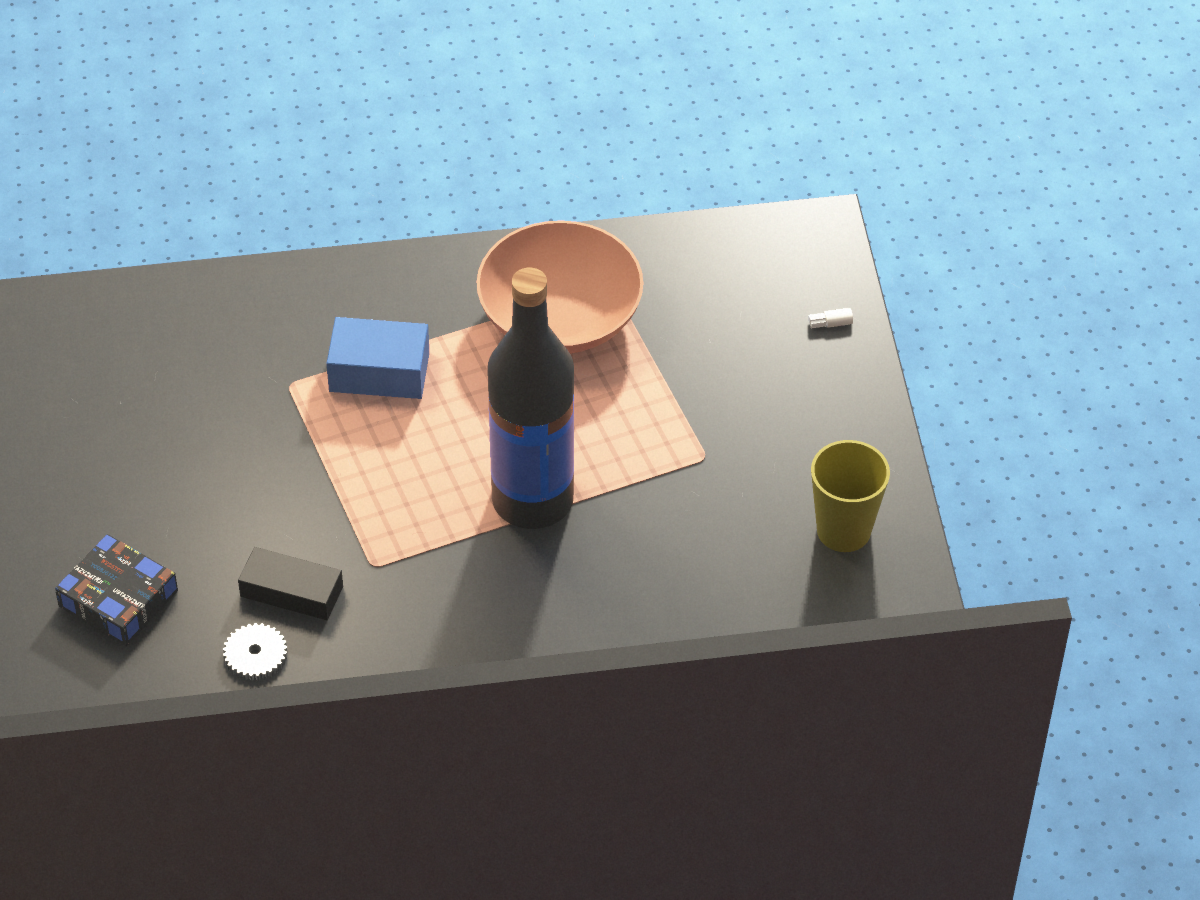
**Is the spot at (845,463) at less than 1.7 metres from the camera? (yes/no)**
No

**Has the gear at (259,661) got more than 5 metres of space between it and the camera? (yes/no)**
No

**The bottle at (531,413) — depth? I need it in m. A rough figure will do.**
Around 2.8 metres

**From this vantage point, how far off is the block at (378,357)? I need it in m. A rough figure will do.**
Around 3.0 metres

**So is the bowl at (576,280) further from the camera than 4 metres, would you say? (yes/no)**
No

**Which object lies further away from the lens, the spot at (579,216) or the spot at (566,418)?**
The spot at (579,216)

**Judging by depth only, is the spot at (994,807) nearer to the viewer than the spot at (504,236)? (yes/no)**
Yes

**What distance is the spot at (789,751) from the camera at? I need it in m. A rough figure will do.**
Around 2.6 metres

